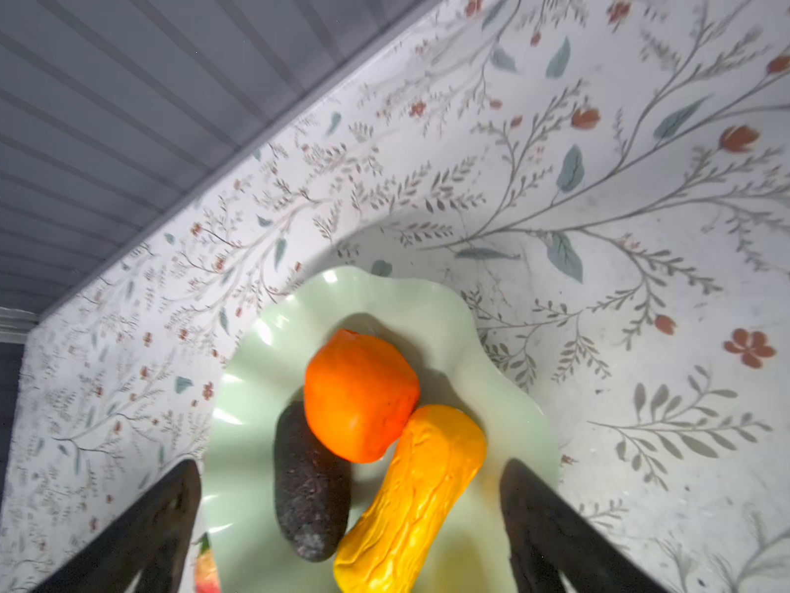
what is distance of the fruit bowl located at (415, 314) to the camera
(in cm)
~20.1cm
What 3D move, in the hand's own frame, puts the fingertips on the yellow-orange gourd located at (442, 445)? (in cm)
right 5.0cm, down 6.1cm, forward 5.9cm
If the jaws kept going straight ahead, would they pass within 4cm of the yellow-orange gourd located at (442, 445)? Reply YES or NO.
NO
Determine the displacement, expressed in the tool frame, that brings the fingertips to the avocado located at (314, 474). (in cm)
left 2.2cm, down 10.9cm, forward 7.9cm
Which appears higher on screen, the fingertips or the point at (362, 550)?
the fingertips
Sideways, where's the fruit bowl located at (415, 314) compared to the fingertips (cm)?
right 4.1cm
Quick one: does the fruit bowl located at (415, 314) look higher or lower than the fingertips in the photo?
higher
